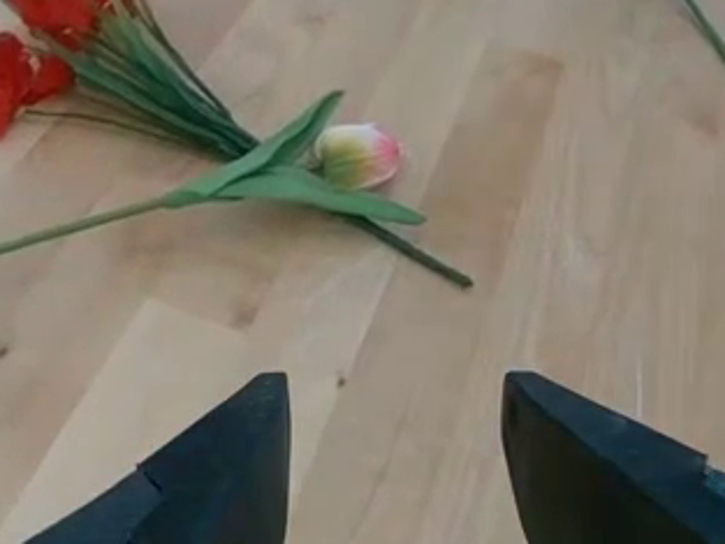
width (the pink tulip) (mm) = 42
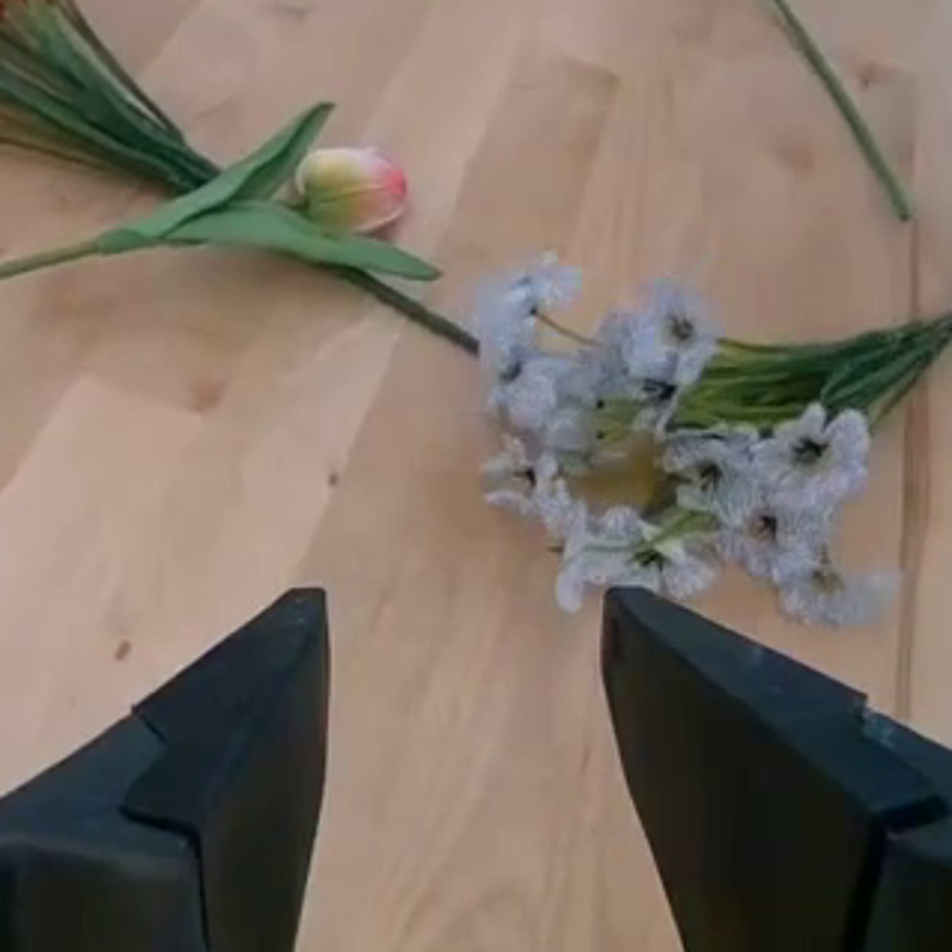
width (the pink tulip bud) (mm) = 30
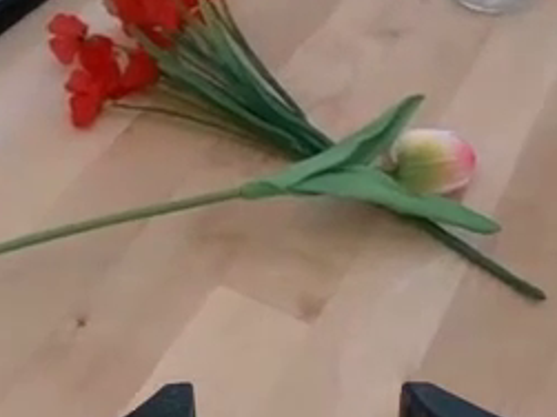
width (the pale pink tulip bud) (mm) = 42
